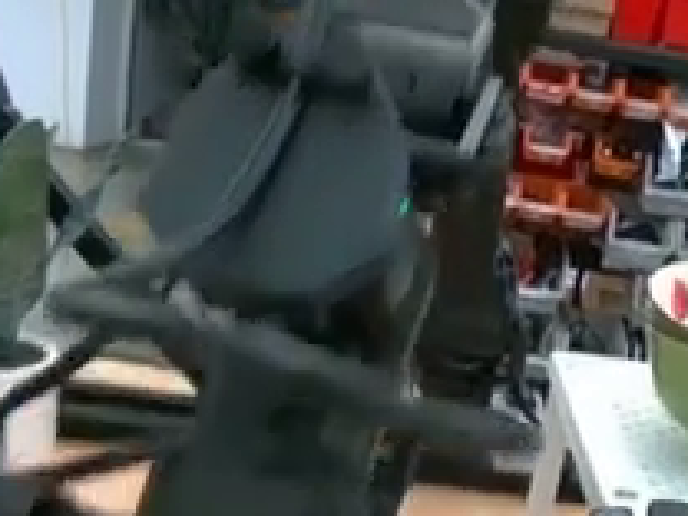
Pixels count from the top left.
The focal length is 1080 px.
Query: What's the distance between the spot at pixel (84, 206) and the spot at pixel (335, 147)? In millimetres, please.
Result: 875 mm
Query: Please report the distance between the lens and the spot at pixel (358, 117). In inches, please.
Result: 11.3 in
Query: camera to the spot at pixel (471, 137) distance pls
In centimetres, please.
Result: 34.4 cm
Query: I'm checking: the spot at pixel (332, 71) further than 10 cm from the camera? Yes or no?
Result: yes
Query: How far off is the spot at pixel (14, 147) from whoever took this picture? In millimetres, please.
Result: 945 mm
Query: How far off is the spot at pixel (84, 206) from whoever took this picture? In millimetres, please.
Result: 1123 mm
